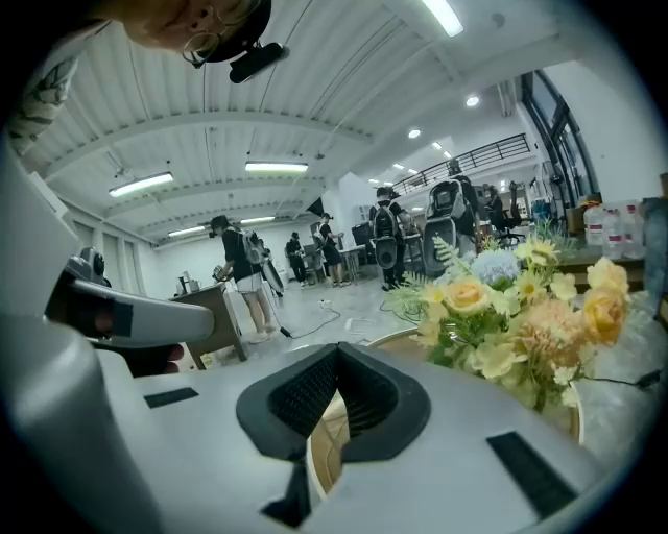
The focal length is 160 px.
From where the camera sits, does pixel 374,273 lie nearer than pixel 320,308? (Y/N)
N
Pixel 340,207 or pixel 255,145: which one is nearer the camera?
pixel 255,145
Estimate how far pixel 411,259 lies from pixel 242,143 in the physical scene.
324cm
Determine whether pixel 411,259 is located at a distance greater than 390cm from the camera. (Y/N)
N
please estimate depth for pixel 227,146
179cm
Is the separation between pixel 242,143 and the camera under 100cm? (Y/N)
N
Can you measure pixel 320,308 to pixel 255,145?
281cm
